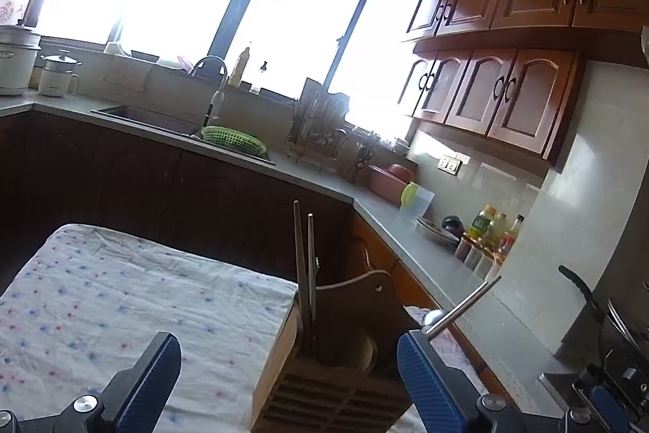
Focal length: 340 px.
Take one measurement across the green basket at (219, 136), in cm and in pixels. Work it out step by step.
True span ≈ 31.1 cm
Edges: (200, 131), (267, 150)
Span in the image = √((267 − 200)² + (150 − 131)²) = 70 px
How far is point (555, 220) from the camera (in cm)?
81.1
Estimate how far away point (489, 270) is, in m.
1.113
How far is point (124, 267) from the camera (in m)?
0.461
